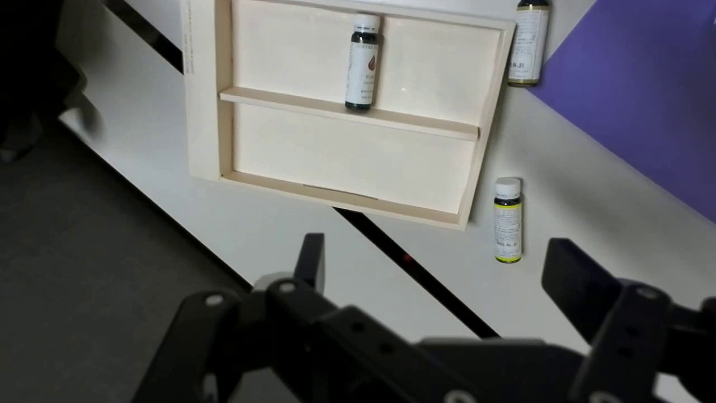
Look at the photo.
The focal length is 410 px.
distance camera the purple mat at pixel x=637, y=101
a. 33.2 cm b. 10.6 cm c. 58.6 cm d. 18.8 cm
a.
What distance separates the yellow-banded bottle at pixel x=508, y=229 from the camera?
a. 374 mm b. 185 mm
a.
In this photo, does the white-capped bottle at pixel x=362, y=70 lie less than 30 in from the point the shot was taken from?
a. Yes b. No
a.
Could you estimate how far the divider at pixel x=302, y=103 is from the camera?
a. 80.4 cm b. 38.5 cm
b.
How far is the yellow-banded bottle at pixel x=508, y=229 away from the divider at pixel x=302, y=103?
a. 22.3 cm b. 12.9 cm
a.
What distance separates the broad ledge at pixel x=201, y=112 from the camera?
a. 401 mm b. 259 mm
a.
